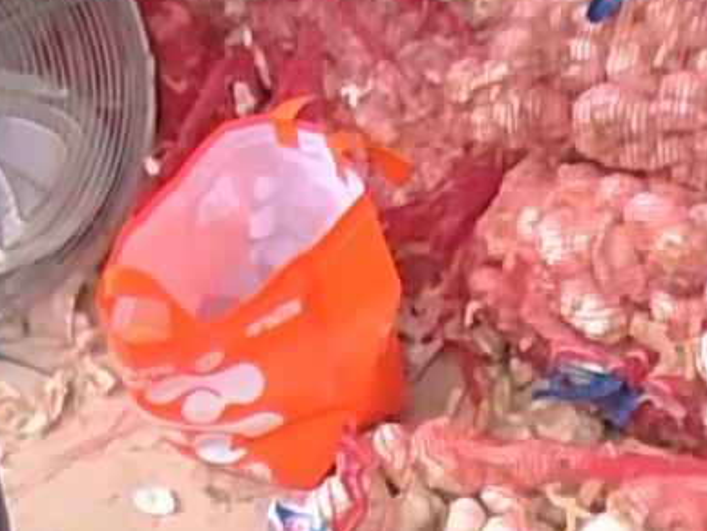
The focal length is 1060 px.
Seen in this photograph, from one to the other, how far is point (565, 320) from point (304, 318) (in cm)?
20.6

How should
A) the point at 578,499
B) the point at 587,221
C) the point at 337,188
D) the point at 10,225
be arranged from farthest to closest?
the point at 10,225, the point at 337,188, the point at 587,221, the point at 578,499

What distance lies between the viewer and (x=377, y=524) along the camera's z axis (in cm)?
73.3

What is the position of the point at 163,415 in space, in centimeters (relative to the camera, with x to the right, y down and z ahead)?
(-15.4, 12.1, 84.4)

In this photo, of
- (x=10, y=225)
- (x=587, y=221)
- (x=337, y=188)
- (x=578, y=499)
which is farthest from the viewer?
(x=10, y=225)

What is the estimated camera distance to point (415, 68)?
1.090 m

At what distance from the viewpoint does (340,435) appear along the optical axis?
0.867 m

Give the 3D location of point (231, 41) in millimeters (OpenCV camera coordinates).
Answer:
(-134, -245, 1148)

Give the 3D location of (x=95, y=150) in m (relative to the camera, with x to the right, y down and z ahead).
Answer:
(-0.272, -0.122, 1.102)

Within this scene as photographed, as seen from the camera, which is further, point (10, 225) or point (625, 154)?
point (10, 225)

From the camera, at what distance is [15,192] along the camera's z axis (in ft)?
3.503

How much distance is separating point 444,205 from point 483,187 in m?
0.047

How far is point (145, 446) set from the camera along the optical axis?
3.161 ft

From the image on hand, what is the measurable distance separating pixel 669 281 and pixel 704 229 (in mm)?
45

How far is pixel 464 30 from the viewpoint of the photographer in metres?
1.142

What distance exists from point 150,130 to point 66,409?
0.319m

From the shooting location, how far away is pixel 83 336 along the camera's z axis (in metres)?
1.098

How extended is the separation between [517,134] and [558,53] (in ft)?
0.244

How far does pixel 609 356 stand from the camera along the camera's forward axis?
84.0 centimetres

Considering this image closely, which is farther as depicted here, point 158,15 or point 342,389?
point 158,15

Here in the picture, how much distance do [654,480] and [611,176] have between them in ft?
0.784

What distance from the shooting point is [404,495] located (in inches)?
30.73

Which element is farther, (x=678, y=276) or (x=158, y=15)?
(x=158, y=15)
